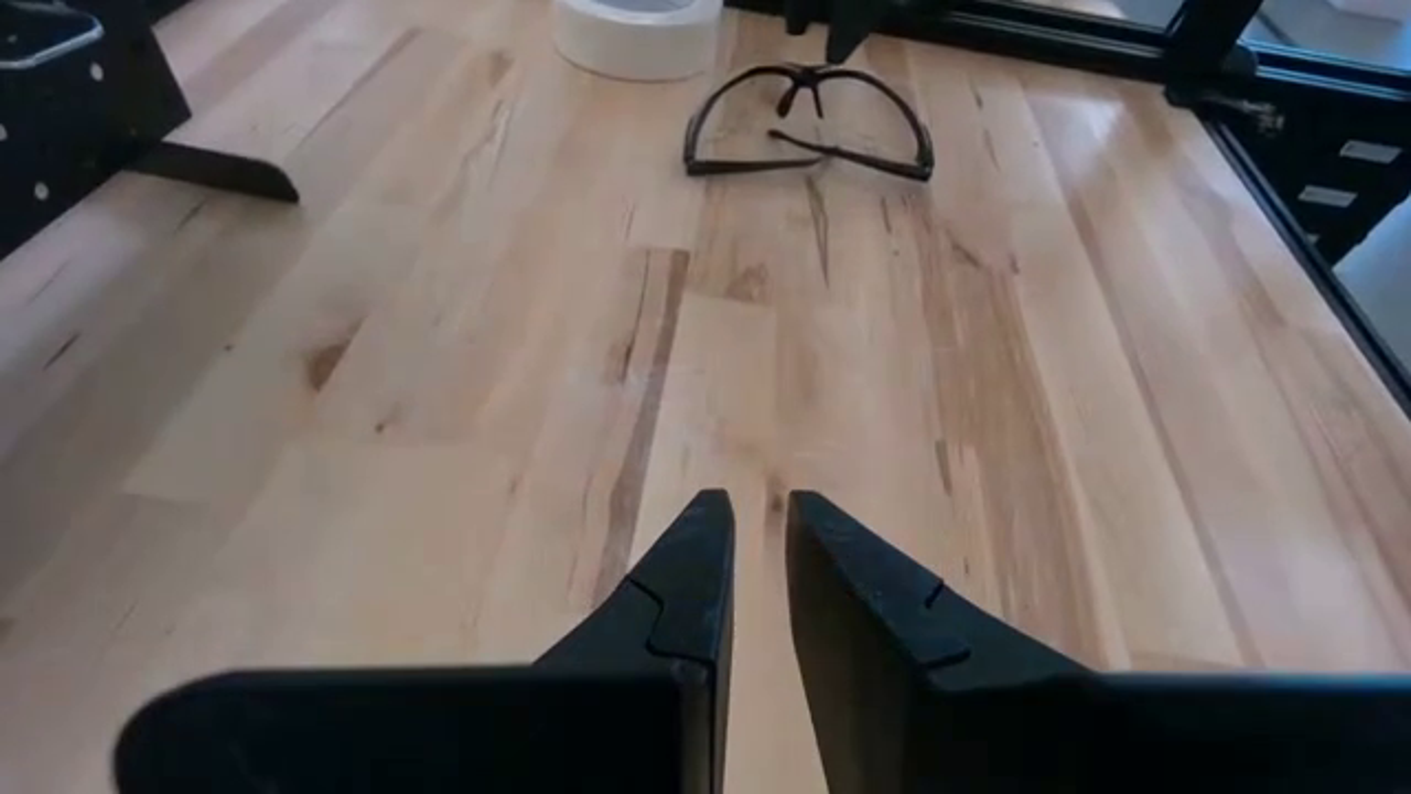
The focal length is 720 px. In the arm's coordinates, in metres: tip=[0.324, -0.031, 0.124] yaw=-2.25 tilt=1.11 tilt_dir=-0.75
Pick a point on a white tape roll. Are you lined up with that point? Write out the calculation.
White tape roll: pixel (633, 40)
Going straight down, the gripper lands at: (689, 781)
Gap right in the picture ≈ -0.049 m
Gap up in the picture ≈ 0.418 m
Picture right, in the arm's axes = (cos(yaw), sin(yaw)) = (cos(-2.25), sin(-2.25)) = (-0.628, -0.778)
Picture up, in the arm's axes = (-sin(yaw), cos(yaw)) = (0.778, -0.628)
Move = gap right × picture right + gap up × picture up = -0.049 × (-0.628, -0.778) + 0.418 × (0.778, -0.628) = (0.356, -0.224) m
Target = tip + move = (0.324, -0.031) + (0.356, -0.224) = (0.680, -0.255) m
Length of the move = √(0.356² + (-0.224)²) = 0.421 m
Lined up (within 0.02 m)? 0.421 ≥ 0.02, so no
